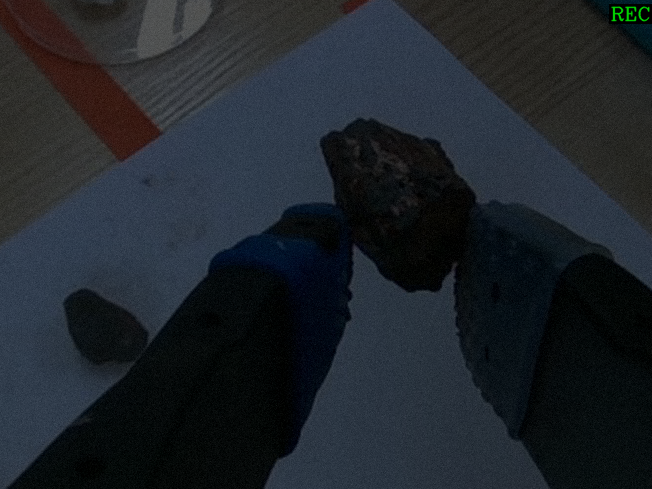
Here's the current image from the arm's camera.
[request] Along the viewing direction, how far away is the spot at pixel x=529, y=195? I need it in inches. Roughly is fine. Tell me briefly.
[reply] 12 in from the camera.
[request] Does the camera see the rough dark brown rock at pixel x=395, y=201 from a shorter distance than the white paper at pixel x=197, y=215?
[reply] Yes
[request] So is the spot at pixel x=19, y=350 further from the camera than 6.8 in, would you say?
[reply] Yes
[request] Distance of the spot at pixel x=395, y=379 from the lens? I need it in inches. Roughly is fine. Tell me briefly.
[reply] Roughly 11 in from the viewpoint.
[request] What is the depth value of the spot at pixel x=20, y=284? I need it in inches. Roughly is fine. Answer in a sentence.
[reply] It's 11 in away.
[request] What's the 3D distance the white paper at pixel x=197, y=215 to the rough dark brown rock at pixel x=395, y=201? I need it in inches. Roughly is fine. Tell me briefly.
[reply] Around 6 in.
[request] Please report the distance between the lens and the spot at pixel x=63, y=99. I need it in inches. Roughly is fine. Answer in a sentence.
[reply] It's about 12 in away.
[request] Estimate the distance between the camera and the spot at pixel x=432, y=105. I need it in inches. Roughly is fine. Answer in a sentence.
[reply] That's 13 in.
